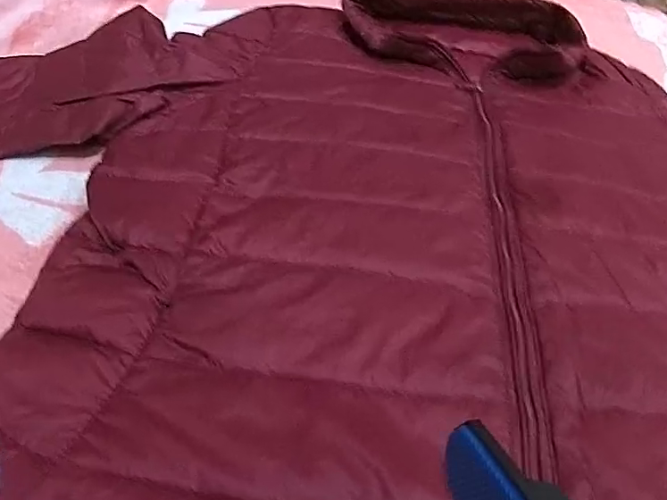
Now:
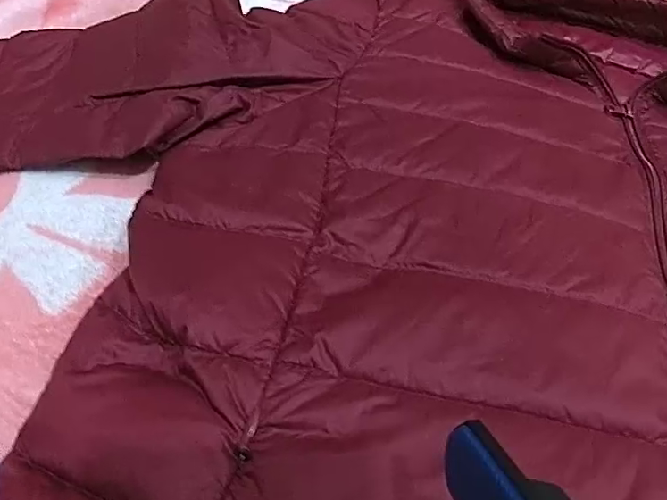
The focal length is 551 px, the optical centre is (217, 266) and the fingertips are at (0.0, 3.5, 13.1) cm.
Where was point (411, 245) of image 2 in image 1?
[280, 181]
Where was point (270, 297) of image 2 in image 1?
[183, 216]
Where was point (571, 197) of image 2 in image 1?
[409, 146]
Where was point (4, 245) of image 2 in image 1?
out of view
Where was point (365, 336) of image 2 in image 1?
[245, 230]
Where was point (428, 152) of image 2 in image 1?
[299, 124]
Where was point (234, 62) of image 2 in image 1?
[159, 74]
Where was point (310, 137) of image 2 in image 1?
[213, 120]
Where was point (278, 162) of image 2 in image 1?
[190, 137]
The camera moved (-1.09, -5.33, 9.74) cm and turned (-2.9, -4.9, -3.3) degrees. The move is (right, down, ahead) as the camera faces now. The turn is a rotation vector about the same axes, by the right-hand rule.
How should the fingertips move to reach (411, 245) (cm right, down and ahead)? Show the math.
Match in image 1: (280, 181)
Lens distortion: small
With the camera's turn undone = (280, 181) rotated by (2.9, 4.9, 3.3) degrees = (335, 156)
Disparity in y = 156 - 245 = -89 px
Pixels from centre = 156 - 266 = -110 px
Depth = (focal length * move down - pixels from centre * move ahead) / disparity = (551 * (-5.33) - (-110) * 9.74) / (-89) = (-2936.83 - (-1071.4)) / (-89) = -1865.43 / (-89) = 21.0 cm
Right of the camera: about 7.7 cm
Down from the camera: about -0.8 cm
From the fingertips = (right, down, depth) - fingertips = (7.7, -0.8, 21.0) - (0.0, 3.5, 13.1) = (7.7, -4.3, 7.9) cm
If I closed now, would that point be between the fingertips? no
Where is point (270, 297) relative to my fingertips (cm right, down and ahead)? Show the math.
Match in image 1: (183, 216)
Lens distortion: small
With the camera's turn undone = (183, 216) rotated by (2.9, 4.9, 3.3) degrees = (234, 187)
Disparity in y = 187 - 297 = -110 px
Pixels from centre = 187 - 266 = -79 px
Depth = (focal length * move down - pixels from centre * move ahead) / disparity = (551 * (-5.33) - (-79) * 9.74) / (-110) = (-2936.83 - (-769.46)) / (-110) = -2167.37 / (-110) = 19.7 cm
Right of the camera = (x - centre x) * depth / focal length = (270 - 217) * 19.7 / 551 = 1.9 cm
Down from the camera = (y - centre y) * depth / focal length = (297 - 266) * 19.7 / 551 = 1.1 cm
From the fingertips = (right, down, depth) - fingertips = (1.9, 1.1, 19.7) - (0.0, 3.5, 13.1) = (1.9, -2.4, 6.6) cm
If I closed now, would that point be between the fingertips? no
